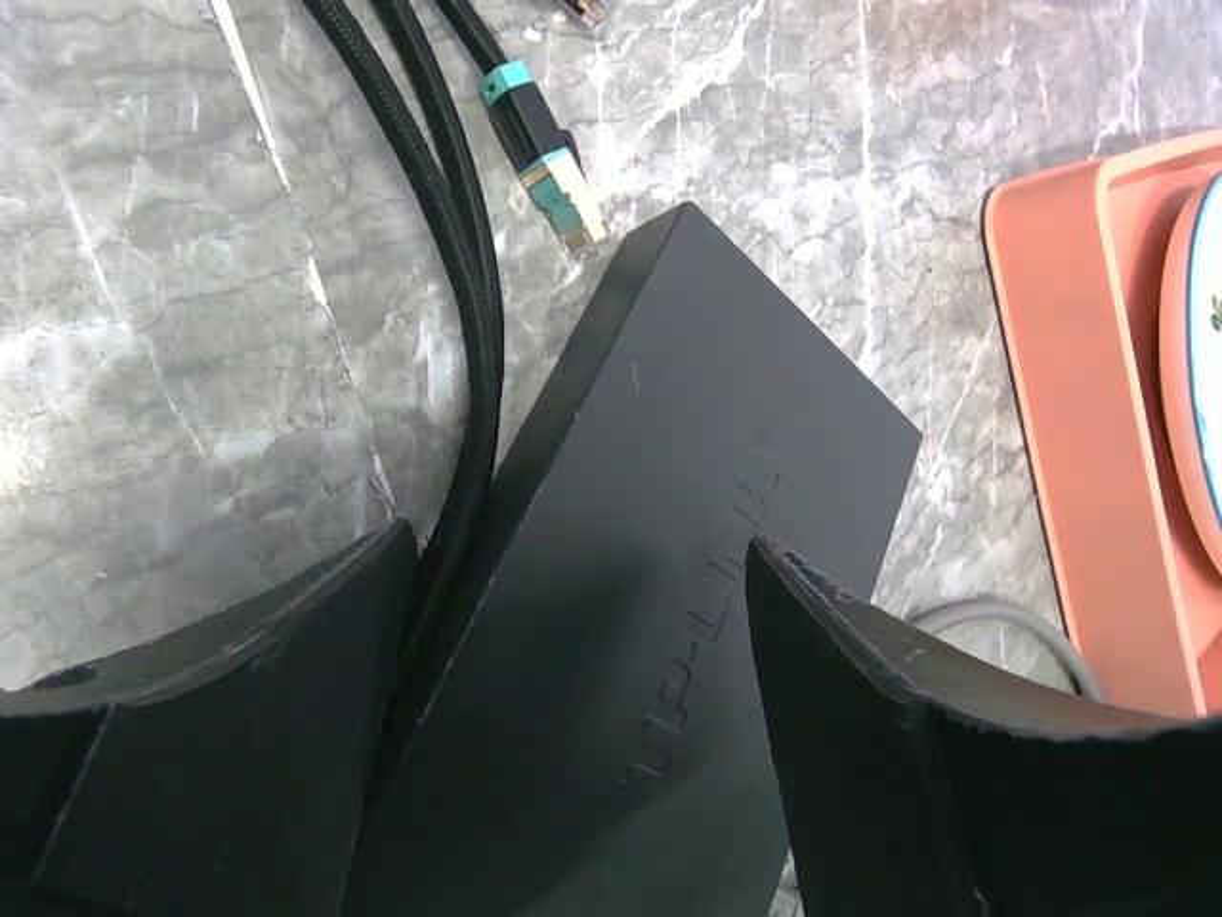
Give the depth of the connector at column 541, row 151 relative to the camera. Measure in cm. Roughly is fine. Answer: about 17 centimeters
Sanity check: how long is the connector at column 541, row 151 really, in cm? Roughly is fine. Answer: about 4 centimeters
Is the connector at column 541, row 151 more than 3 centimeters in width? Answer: nope
